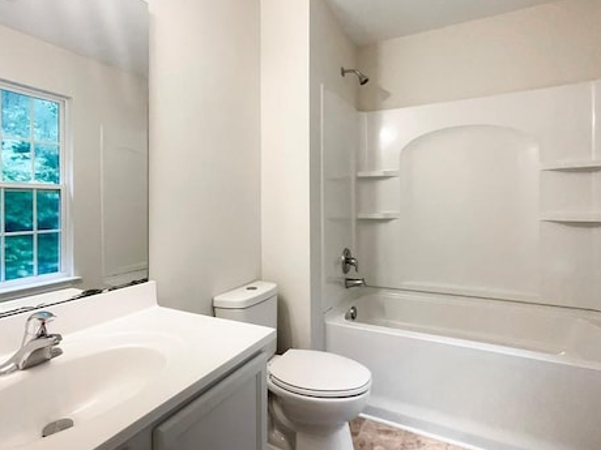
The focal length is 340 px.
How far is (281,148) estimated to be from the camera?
1.98 metres

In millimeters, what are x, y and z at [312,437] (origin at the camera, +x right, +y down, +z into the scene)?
(48, 934, 1576)

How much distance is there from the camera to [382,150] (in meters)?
2.70

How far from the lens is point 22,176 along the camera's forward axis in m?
0.95

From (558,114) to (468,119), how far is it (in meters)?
0.51

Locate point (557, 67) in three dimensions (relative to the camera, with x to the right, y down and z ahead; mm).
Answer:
(1684, -1051, 2251)

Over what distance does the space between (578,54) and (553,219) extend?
3.53ft

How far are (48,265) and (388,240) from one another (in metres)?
2.24

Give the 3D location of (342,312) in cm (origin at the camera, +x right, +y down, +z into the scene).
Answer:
(28, 57, 233)

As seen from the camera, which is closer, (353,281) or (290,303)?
(290,303)

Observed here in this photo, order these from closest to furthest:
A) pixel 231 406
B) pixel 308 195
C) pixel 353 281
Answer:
pixel 231 406
pixel 308 195
pixel 353 281

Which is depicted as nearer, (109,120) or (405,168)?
(109,120)

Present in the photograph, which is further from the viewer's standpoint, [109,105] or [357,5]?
[357,5]

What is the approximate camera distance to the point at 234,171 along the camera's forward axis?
5.97ft

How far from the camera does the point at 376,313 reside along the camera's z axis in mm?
2702

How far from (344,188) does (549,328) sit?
1579mm

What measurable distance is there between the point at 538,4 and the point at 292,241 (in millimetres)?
2261

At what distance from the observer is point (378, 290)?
2.77m

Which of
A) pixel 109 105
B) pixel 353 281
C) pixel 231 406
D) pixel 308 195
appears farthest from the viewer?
pixel 353 281

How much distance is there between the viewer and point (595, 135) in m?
2.13

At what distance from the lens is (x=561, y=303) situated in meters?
2.29

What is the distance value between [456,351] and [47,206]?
1935mm

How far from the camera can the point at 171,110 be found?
4.64ft
